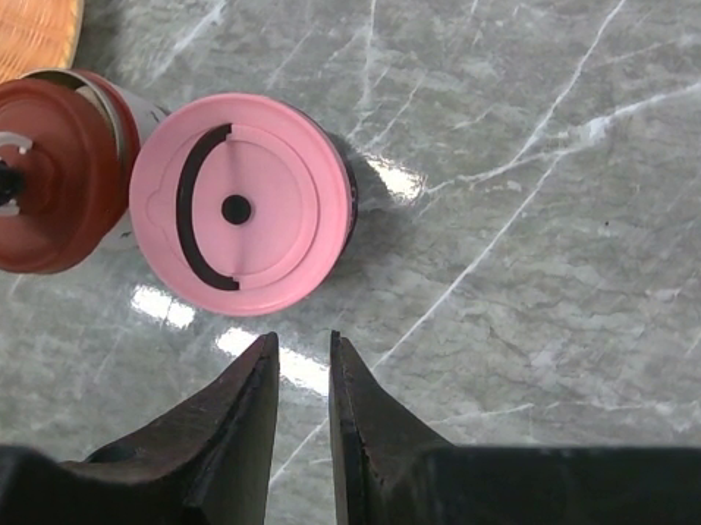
the pink round lid located at [238, 206] distance to camera (cm) = 31
point [252, 153] → the pink round lid located at [238, 206] length (cm) = 3
real distance point [382, 225] to point [288, 135] (cm) = 10
point [430, 509]/point [295, 232] closer to camera = point [430, 509]
